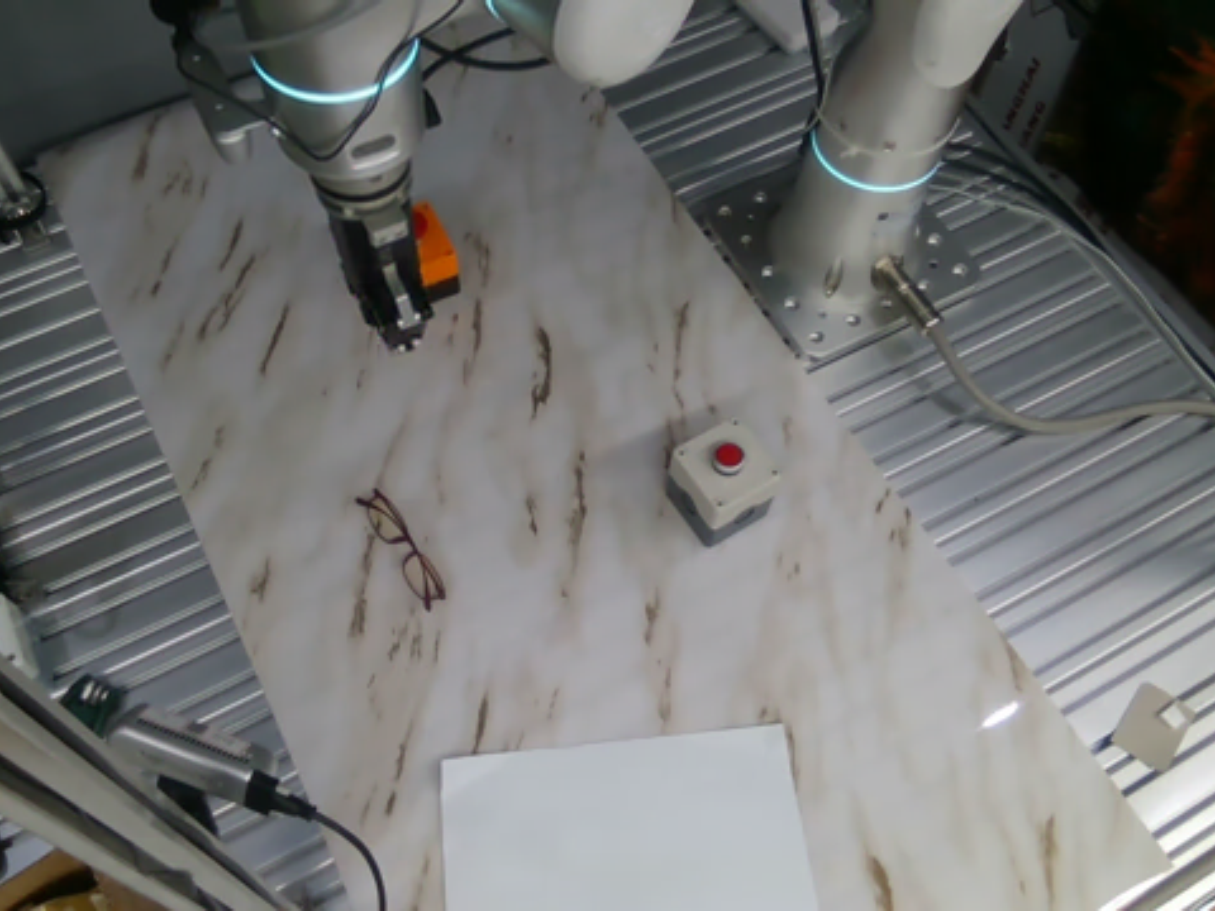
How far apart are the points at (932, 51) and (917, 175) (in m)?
0.169
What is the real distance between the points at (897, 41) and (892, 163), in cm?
13.4
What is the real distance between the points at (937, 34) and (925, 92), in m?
0.076
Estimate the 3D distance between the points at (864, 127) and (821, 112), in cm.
5.9
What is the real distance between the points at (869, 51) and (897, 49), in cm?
3.2
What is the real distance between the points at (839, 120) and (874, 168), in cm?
5.6
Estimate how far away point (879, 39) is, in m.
0.961
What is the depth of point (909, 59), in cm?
95.0
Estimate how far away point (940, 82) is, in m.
0.973
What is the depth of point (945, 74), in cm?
96.5
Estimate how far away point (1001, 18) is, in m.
0.937
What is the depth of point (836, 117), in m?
1.049
